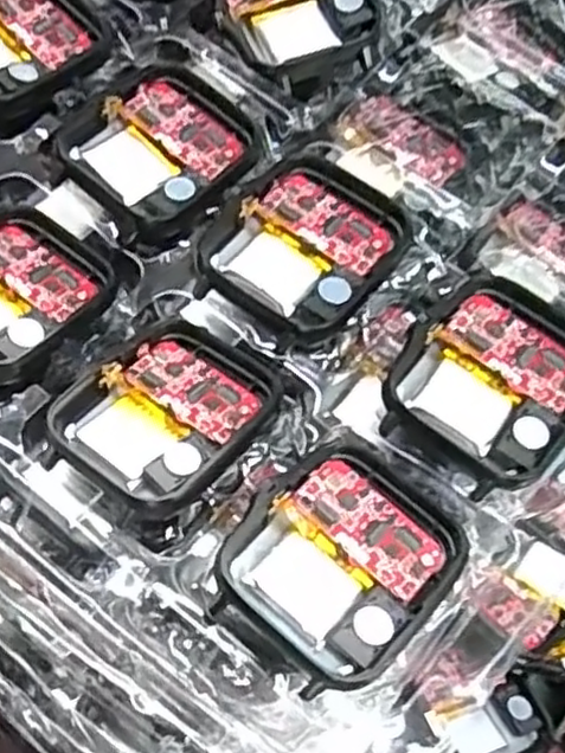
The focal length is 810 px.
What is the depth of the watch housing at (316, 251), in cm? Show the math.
Edge pixels: (235, 199), (372, 293)
Real size ≈ 3.8 cm
Size in pixels = √((372 − 235)² + (293 − 199)²) = 166 px
Distance = focal length × real size ÷ size in pixels = 810 × 3.8 ÷ 166 = 18.5 cm
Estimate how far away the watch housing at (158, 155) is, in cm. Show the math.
Edge pixels: (97, 203), (219, 93)
Real size ≈ 4.0 cm
Size in pixels = √((219 − 97)² + (203 − 93)²) = 164 px
Distance = focal length × real size ÷ size in pixels = 810 × 4.0 ÷ 164 = 19.8 cm
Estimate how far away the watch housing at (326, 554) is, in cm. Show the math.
Edge pixels: (407, 483), (262, 660)
Real size ≈ 4.5 cm
Size in pixels = √((407 − 262)² + (660 − 483)²) = 229 px
Distance = focal length × real size ÷ size in pixels = 810 × 4.5 ÷ 229 = 15.9 cm
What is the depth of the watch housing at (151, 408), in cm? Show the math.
Edge pixels: (101, 484), (241, 351)
Real size ≈ 4.1 cm
Size in pixels = √((241 − 101)² + (484 − 351)²) = 193 px
Distance = focal length × real size ÷ size in pixels = 810 × 4.1 ÷ 193 = 17.2 cm
